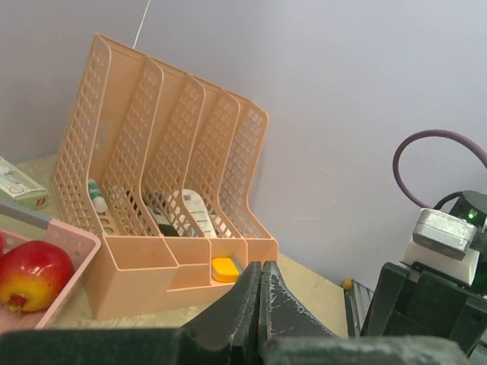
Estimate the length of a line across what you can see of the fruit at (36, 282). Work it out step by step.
Actual size ≈ 8.0 cm
Edges: (36, 240), (36, 310)
Size in pixels = 310 − 240 = 70 px
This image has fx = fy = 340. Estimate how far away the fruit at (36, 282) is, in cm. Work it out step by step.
Distance from the camera = focal length × actual size / size in pixels = 340 × 8.0 / 70 = 38.9 cm
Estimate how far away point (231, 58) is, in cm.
73.6
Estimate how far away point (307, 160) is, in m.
0.795
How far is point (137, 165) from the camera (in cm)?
55.5
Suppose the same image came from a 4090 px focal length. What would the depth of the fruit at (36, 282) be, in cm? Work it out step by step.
Distance from the camera = focal length × actual size / size in pixels = 4090 × 8.0 / 70 = 467.4 cm
